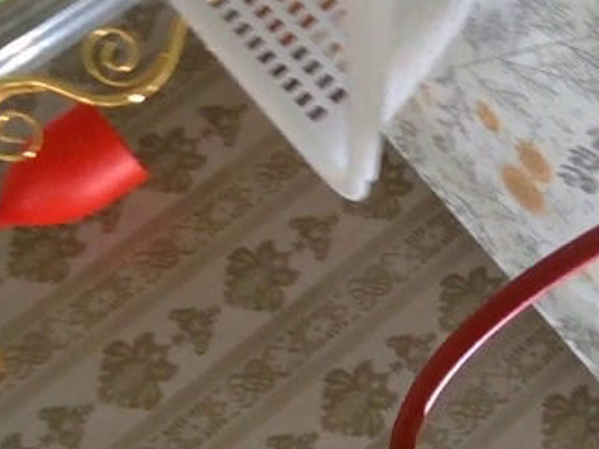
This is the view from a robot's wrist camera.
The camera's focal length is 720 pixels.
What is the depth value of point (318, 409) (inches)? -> 24.9 in.
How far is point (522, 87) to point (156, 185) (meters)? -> 0.415 m.
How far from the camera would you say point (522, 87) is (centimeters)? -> 36.0 cm.
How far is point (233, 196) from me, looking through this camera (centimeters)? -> 68.6 cm.
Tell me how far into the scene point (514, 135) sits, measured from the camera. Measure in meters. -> 0.402 m.
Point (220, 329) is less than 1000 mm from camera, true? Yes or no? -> Yes.
